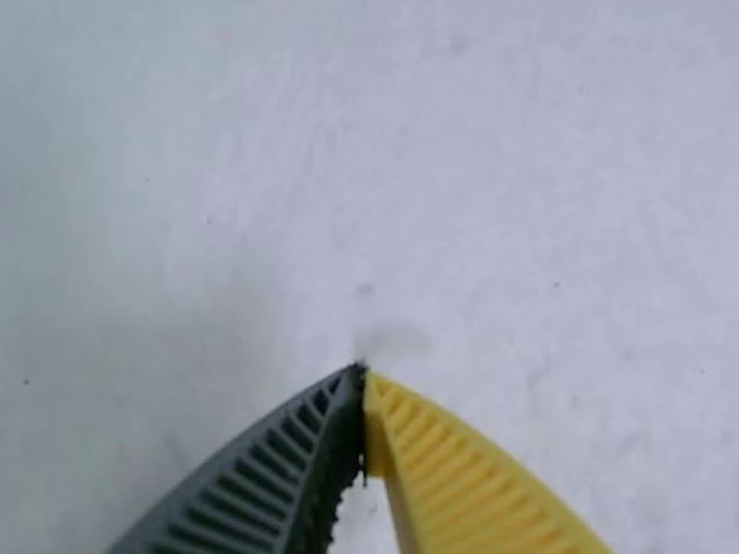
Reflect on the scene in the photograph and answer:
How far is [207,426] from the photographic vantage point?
0.567ft

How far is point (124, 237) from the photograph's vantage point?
0.19 meters

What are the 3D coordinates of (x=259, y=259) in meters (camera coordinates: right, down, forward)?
(-0.031, -0.005, 0.189)

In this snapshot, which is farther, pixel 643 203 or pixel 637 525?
pixel 643 203

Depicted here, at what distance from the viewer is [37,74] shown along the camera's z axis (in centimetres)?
20.9

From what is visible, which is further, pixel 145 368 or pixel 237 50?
pixel 237 50

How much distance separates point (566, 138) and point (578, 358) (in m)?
0.07

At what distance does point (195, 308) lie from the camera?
7.23 inches

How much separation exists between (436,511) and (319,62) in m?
0.16

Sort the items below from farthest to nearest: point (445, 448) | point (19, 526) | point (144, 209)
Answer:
1. point (144, 209)
2. point (19, 526)
3. point (445, 448)

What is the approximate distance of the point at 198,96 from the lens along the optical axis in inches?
8.15

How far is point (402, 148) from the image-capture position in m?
0.20

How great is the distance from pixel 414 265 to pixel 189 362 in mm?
66

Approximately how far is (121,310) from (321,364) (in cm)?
5.6

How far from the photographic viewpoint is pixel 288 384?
177 mm

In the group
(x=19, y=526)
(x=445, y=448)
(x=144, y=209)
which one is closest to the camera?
(x=445, y=448)

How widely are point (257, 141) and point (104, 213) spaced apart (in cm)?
4.8

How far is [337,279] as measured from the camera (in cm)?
18.7

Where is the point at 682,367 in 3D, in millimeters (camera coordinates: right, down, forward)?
(85, 24, 179)

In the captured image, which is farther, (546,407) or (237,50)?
(237,50)

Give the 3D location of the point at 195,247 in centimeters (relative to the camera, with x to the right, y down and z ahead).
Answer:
(-4.9, -0.8, 19.0)

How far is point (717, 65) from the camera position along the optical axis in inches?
8.38

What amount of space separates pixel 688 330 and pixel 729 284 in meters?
0.02
